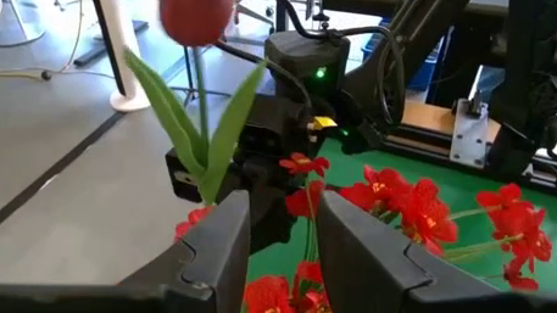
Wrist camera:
Q1. Find the distance between point column 118, row 160 and the camera. I need it in m. Reply in plain English.
A1. The distance from the camera to point column 118, row 160 is 1.91m.

Q2. Tell me which of point column 182, row 275 and point column 239, row 219 sits nearer to the lens. Reply in plain English.
A2. For point column 182, row 275 versus point column 239, row 219, closer to the camera is point column 182, row 275.

Q3. Estimate depth: point column 33, row 29. I need it in m. Reply in plain English.
A3. The z-distance from the camera to point column 33, row 29 is 3.02m.

Q4. I want to know how far point column 107, row 32 is from the camera. I need it in m. Reply in plain English.
A4. The estimated depth of point column 107, row 32 from the camera is 1.91m.

Q5. Report the depth difference of point column 28, row 35 with respect to point column 166, row 20. I need it in m. Reply in plain English.
A5. With point column 166, row 20 set to zero depth, point column 28, row 35 sits at 2.75m.

Q6. How far are point column 182, row 275 and point column 166, row 20 from each other? I need it in m. Reply in plain English.
A6. Straight-line distance, point column 182, row 275 to point column 166, row 20: 0.13m.

